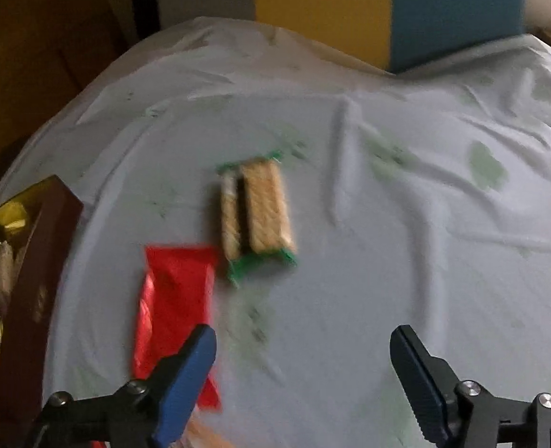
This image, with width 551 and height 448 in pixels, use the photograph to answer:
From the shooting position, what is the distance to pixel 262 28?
0.690 metres

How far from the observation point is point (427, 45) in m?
0.581

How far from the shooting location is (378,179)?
232 mm

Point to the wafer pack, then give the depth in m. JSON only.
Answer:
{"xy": [257, 211], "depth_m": 0.213}

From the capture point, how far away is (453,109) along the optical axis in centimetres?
44.2

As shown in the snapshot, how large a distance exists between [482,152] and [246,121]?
0.822 feet

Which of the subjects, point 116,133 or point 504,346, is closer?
point 504,346

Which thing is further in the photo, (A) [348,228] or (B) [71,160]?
(B) [71,160]

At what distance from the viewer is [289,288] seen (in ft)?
0.635

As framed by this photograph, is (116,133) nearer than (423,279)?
No

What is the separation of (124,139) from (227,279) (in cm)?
27.2

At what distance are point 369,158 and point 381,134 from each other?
38 millimetres

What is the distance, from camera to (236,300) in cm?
19.5

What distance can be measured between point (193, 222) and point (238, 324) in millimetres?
97

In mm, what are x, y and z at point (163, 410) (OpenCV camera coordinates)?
(-31, 47, 61)

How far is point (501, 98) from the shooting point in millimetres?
425

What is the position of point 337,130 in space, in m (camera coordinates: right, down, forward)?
(0.060, -0.094, 0.275)

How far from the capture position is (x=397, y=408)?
0.134 m
